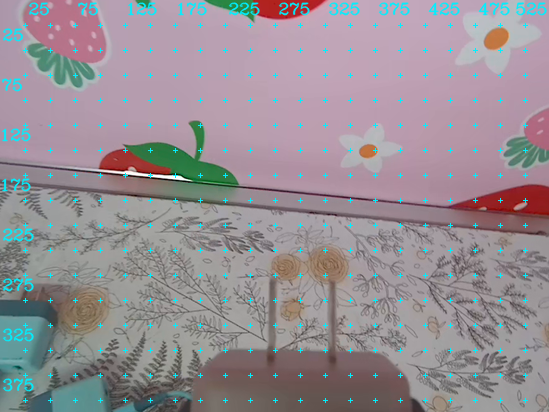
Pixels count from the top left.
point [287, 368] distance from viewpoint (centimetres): 8
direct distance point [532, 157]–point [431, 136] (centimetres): 11
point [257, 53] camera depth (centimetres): 35
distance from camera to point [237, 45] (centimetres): 35
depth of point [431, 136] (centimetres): 40
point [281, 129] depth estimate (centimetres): 41
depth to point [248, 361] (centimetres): 8
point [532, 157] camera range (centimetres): 41
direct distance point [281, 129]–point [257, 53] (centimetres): 8
